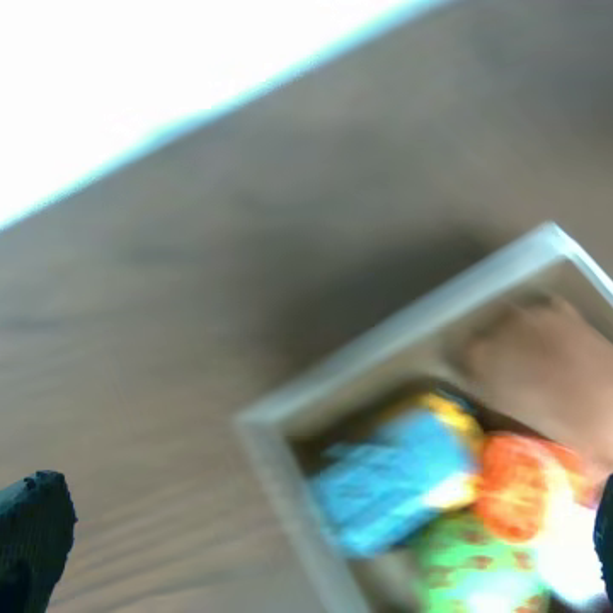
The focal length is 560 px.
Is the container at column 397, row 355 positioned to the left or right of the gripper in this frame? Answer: Right
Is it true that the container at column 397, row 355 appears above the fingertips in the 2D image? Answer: Yes
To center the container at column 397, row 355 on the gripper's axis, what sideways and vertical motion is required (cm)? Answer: Right 4.3 cm, down 9.6 cm
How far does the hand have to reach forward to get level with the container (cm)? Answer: 20.8 cm
